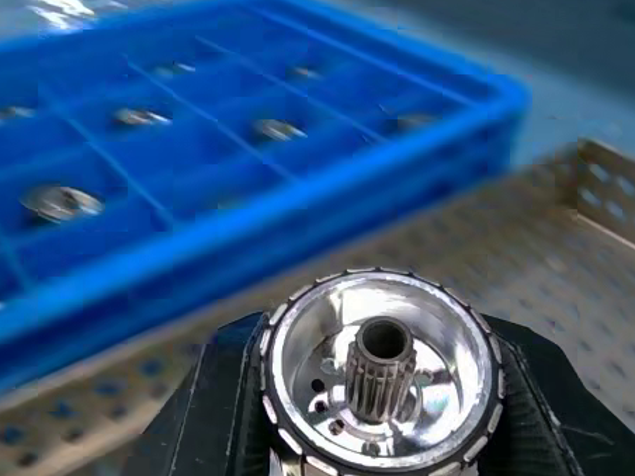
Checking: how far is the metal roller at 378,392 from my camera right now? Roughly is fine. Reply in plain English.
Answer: Looks like 7 cm.
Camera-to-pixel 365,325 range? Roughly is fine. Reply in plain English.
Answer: That's 7 cm.
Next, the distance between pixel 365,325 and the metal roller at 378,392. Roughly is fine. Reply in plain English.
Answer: Roughly 1 cm in a straight line.
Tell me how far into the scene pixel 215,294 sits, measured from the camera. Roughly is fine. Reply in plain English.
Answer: Close to 19 cm.
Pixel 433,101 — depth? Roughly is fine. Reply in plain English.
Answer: 31 cm or so.
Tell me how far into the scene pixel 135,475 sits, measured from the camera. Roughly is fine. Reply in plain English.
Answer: Estimated at 6 cm.
